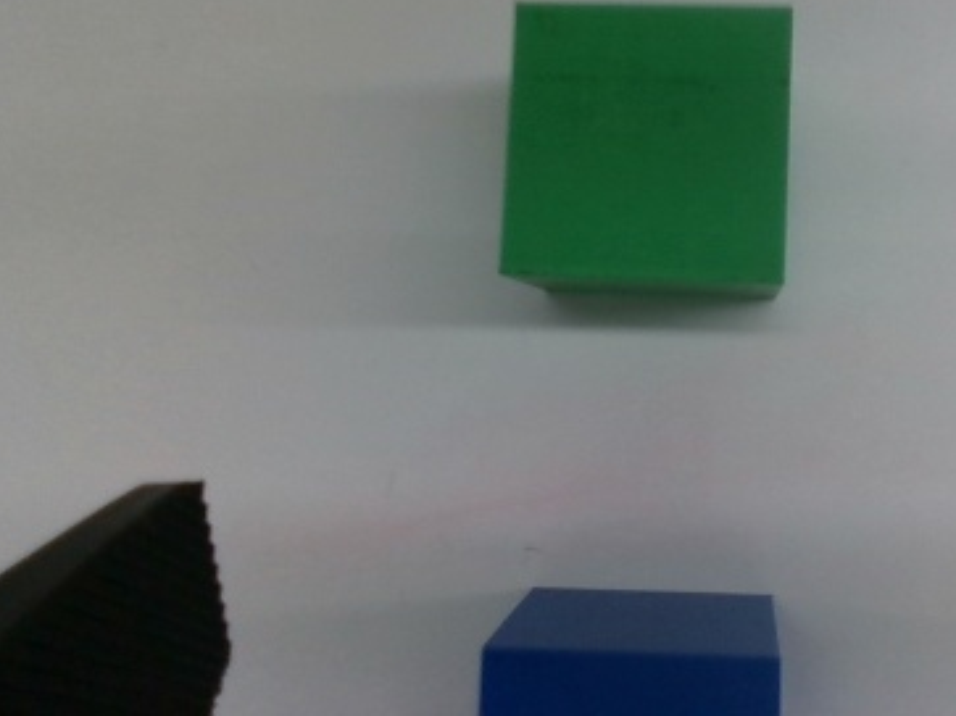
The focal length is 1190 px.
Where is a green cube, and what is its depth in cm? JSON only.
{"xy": [651, 151], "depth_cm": 20.0}
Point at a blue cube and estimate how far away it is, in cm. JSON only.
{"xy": [630, 654], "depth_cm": 19.4}
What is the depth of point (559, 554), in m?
0.246
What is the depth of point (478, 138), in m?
0.259
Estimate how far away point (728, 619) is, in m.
0.219
